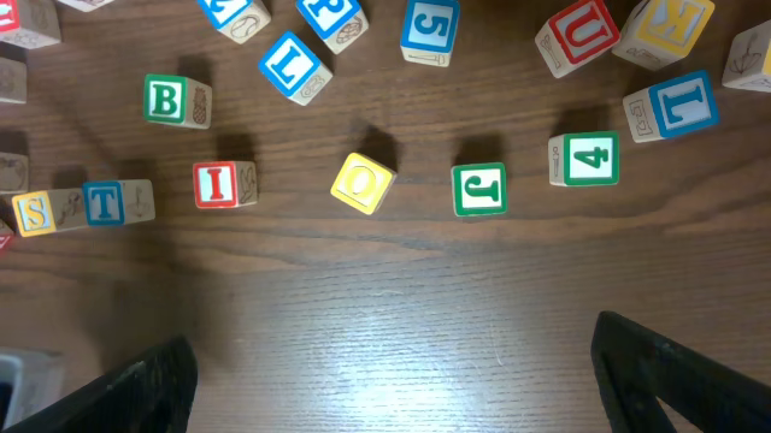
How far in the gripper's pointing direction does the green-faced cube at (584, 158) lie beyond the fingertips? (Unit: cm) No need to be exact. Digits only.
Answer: 14
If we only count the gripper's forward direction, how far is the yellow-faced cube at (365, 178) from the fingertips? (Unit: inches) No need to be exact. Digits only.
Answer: 6
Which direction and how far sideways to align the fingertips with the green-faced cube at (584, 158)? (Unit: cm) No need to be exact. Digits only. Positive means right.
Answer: 11
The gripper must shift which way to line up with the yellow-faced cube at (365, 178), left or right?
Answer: left
